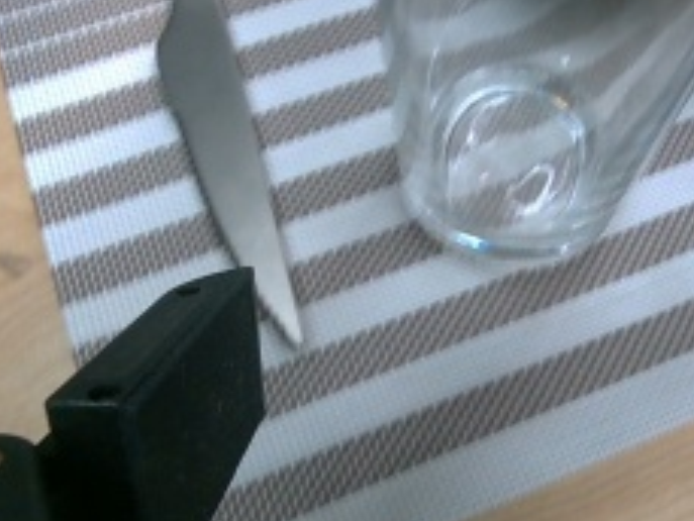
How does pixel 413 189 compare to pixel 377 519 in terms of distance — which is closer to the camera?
pixel 377 519

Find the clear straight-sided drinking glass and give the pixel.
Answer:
(543, 95)

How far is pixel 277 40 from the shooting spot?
0.627ft

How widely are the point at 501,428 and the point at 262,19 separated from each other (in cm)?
13.1

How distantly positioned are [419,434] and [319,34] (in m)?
0.11

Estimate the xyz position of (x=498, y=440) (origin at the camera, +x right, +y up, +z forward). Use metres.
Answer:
(0.034, -0.041, 0.144)

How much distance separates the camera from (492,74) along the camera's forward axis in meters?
0.18

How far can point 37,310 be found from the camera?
170mm

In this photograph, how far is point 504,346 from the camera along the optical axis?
15.2 centimetres

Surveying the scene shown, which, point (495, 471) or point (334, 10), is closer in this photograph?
point (495, 471)

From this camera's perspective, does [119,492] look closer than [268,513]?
Yes

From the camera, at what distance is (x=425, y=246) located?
0.16 m

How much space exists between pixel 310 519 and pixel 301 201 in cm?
7.7

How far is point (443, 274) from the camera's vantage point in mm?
160

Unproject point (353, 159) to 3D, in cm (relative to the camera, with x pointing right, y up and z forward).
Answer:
(0.2, 2.6, 17.5)

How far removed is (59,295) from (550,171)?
0.414 feet

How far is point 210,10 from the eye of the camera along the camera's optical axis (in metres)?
0.19

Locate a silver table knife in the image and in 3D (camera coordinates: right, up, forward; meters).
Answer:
[216,140], at (-0.033, 0.031, 0.178)

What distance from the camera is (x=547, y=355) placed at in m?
0.15
